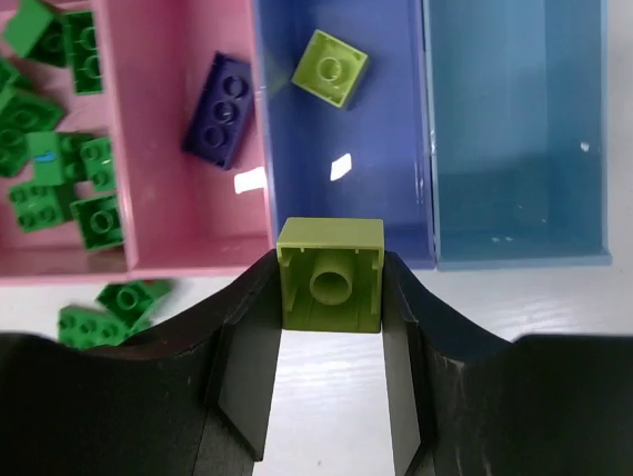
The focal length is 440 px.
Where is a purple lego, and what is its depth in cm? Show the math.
Position in the image: (214, 131)
Endpoints: (205, 159), (241, 61)
Apparent span = sqrt((241 - 205)^2 + (159 - 61)^2) = 104 px
Actual span ≈ 6.3 cm
Depth = focal length * actual span / apparent span = 440 * 6.3 / 104 = 26.7 cm
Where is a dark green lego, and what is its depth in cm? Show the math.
Position in the image: (32, 31)
Endpoints: (31, 59), (44, 2)
Apparent span = sqrt((44 - 31)^2 + (59 - 2)^2) = 58 px
Actual span ≈ 3.4 cm
Depth = focal length * actual span / apparent span = 440 * 3.4 / 58 = 25.8 cm
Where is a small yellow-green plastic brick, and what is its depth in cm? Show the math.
Position in the image: (331, 258)
Endpoints: (330, 218), (330, 330)
Apparent span = 330 - 218 = 112 px
Actual span ≈ 3.4 cm
Depth = focal length * actual span / apparent span = 440 * 3.4 / 112 = 13.4 cm
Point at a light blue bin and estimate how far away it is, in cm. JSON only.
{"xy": [515, 11], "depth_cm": 24.2}
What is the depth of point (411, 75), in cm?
25.3
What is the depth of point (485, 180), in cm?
25.6
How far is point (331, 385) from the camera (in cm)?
28.6
